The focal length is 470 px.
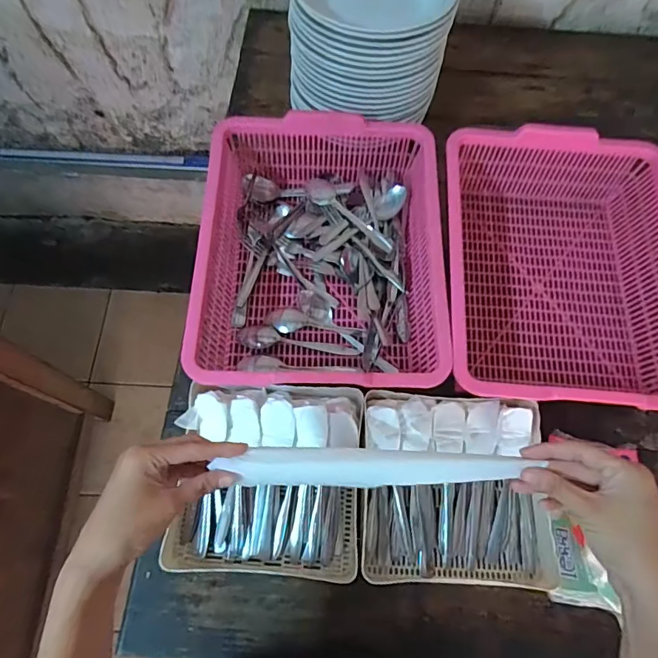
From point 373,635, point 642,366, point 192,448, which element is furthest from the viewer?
point 642,366

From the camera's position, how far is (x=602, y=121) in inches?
33.26

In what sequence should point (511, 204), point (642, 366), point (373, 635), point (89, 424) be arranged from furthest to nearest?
point (89, 424)
point (511, 204)
point (642, 366)
point (373, 635)

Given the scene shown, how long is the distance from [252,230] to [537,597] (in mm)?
612

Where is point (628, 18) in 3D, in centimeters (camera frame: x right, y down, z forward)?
(61.3, -63.4, 96.6)

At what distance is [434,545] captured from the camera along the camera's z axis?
561 mm

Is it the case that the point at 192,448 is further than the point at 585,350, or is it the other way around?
the point at 585,350

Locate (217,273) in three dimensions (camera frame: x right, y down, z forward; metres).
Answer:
(-0.150, -0.074, 0.636)

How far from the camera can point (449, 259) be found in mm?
597

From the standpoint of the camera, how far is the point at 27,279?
5.307ft

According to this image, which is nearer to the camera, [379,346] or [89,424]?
[379,346]

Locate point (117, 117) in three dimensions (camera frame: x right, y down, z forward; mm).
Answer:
(-611, -611, 1369)

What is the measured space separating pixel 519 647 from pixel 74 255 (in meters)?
1.672

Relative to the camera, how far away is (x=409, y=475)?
0.382m

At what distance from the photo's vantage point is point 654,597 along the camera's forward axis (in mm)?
295

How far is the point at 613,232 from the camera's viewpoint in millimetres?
737

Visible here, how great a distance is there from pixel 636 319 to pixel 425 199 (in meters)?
0.342

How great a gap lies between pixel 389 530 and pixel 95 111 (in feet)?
4.561

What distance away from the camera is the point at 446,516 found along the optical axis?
570 mm

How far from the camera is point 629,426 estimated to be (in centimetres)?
64.3

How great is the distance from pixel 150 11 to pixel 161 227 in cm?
69.7

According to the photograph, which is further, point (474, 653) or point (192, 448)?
point (474, 653)

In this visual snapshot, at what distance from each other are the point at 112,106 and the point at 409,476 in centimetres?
138.2
